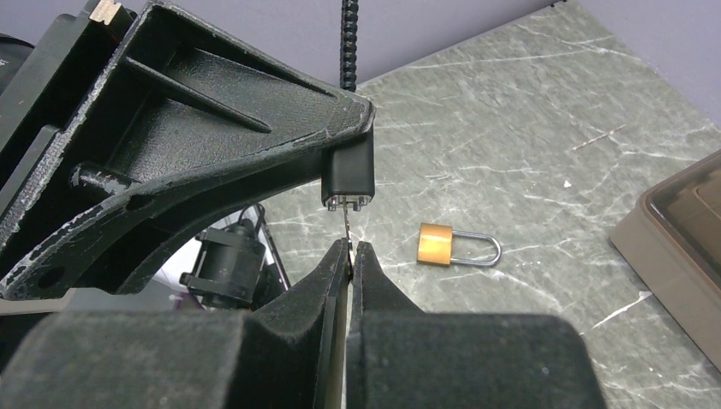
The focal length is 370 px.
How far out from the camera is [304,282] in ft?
0.326

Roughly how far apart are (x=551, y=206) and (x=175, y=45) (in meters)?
0.541

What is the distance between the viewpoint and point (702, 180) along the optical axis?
36.6cm

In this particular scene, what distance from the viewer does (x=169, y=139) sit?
128 mm

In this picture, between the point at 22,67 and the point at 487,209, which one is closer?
the point at 22,67

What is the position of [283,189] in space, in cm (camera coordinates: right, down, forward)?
(-3.4, -0.7, 16.4)

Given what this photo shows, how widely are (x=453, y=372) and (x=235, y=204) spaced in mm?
145

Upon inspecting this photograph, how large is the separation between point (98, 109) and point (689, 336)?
62.4 cm

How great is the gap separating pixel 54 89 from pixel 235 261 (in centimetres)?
29.9

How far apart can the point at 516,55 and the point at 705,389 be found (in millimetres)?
559

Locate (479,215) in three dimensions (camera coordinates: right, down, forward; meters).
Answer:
(0.176, 0.016, 0.544)

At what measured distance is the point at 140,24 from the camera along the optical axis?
0.390 ft

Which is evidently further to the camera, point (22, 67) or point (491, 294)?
point (491, 294)

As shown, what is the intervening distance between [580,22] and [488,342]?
2.798ft

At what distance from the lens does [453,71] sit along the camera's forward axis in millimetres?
663

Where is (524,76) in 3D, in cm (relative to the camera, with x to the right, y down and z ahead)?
(29.0, -22.5, 64.6)

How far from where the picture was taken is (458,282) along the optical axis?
0.505 meters

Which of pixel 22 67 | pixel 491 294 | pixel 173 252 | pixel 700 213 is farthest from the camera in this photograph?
pixel 491 294

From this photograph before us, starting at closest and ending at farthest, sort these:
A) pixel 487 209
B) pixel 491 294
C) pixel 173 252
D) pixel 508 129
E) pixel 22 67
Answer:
pixel 22 67 < pixel 173 252 < pixel 491 294 < pixel 487 209 < pixel 508 129

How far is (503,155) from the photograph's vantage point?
58.3 centimetres

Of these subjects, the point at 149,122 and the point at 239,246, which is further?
the point at 239,246

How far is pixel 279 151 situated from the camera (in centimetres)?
12.7

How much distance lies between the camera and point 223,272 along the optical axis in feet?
1.276
